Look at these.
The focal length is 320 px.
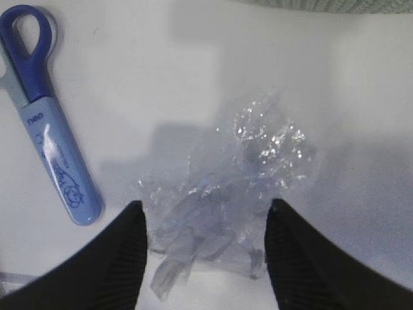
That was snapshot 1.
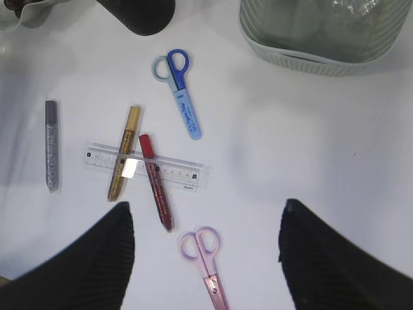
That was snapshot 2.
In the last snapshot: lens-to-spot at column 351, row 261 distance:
8 centimeters
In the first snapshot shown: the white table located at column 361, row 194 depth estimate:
14 centimeters
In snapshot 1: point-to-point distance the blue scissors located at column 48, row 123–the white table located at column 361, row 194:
15 centimeters
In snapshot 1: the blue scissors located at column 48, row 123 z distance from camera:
16 centimeters
